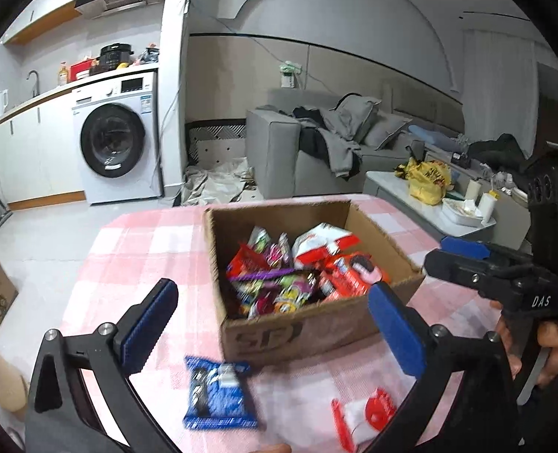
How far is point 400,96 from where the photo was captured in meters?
2.562

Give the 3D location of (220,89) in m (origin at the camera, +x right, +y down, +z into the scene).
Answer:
(-0.613, -1.430, 2.026)

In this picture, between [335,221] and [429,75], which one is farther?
[429,75]

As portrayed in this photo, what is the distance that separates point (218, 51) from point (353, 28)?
170.4 cm

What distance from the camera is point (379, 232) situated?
0.345 m

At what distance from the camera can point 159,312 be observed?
8.8 centimetres

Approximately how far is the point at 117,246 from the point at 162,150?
1.609m

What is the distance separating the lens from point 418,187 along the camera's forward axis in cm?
115.9

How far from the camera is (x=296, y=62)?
205.9 cm

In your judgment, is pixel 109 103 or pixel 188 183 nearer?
pixel 109 103

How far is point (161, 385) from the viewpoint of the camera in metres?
0.225

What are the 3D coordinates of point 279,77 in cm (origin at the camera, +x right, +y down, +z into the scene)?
(1.3, -162.9, 212.6)

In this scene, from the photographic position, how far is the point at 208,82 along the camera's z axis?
1949 millimetres

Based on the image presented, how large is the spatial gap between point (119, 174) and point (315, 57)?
2414mm

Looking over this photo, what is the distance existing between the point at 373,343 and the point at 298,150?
1698 millimetres

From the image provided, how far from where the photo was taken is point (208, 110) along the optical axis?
2.125 m

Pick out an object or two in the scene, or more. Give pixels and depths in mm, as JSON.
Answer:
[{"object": "washing machine", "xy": [118, 139], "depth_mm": 1541}, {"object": "blue cookie packet", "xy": [220, 395], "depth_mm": 207}, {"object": "pink checked tablecloth", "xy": [131, 249], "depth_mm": 448}, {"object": "low grey coffee table", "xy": [438, 209], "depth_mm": 1086}, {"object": "open cardboard box", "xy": [301, 331], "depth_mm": 227}, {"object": "grey sofa", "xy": [310, 175], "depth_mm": 1926}]

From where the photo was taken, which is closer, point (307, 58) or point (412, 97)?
point (307, 58)
